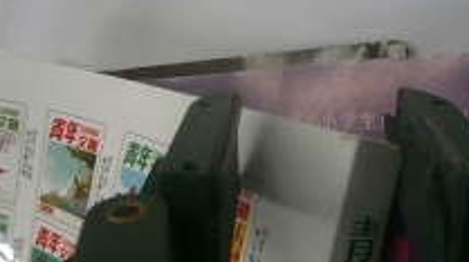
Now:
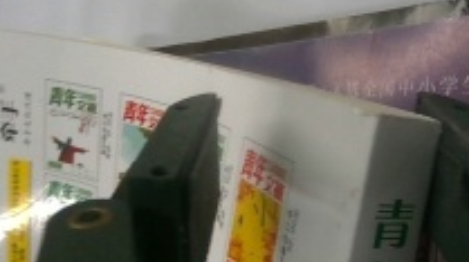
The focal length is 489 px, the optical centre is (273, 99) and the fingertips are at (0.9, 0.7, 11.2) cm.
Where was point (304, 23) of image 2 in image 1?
[221, 58]
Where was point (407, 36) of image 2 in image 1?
[313, 75]
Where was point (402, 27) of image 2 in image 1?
[310, 67]
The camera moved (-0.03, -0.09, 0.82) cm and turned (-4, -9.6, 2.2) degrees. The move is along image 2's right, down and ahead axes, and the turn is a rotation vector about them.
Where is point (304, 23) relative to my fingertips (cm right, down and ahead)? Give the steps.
Same point in image 1: (221, 58)
Lens distortion: small
Corrected for the turn = (221, 58) rotated by (4, 9.6, -2.2) degrees = (301, 24)
Shift in x = 301 − 304 = -3 px, too small to triangulate
Estimated depth ≈ 17.2 cm
Right of the camera = (x − centre x) × depth / focal length = (304 − 273) × 17.2 / 489 = 1.1 cm
Down from the camera = (y − centre y) × depth / focal length = (23 − 99) × 17.2 / 489 = -2.7 cm
Offset = (right, down, depth) − fingertips = (1.1, -2.7, 17.2) − (0.9, 0.7, 11.2) = (0.2, -3.4, 6.0) cm
Between the fingers? no
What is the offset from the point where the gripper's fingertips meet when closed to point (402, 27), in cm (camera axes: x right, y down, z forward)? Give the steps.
Same point in image 1: (310, 67)
Lens distortion: small
Corrected for the turn = (310, 67) rotated by (4, 9.6, -2.2) degrees = (393, 28)
Shift in x = 393 − 402 = -9 px, too small to triangulate
Estimated depth ≈ 11.9 cm
Right of the camera = (x − centre x) × depth / focal length = (402 − 273) × 11.9 / 489 = 3.1 cm
Down from the camera = (y − centre y) × depth / focal length = (27 − 99) × 11.9 / 489 = -1.8 cm
Offset = (right, down, depth) − fingertips = (3.1, -1.8, 11.9) − (0.9, 0.7, 11.2) = (2.2, -2.5, 0.7) cm
Between the fingers? no
